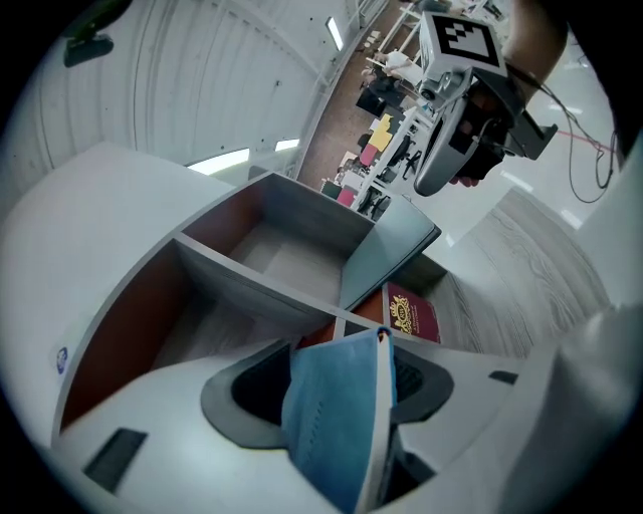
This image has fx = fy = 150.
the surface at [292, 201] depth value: 13.6 inches
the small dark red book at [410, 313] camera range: 12.8 inches
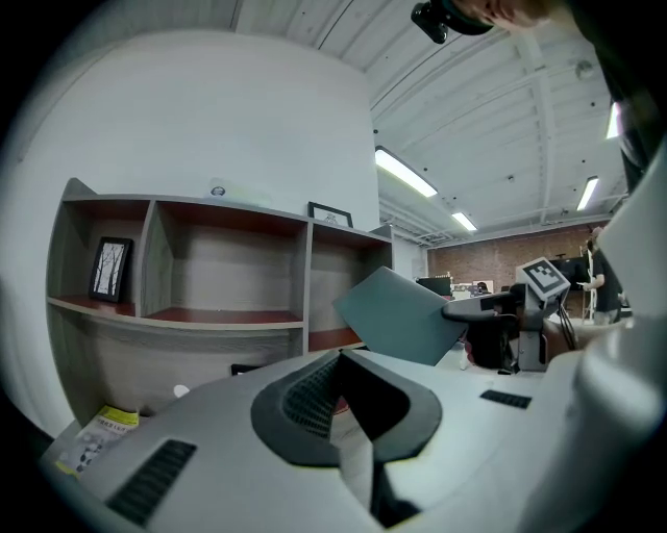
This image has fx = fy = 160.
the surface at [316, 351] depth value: 11.9 inches
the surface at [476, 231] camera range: 143.2 inches
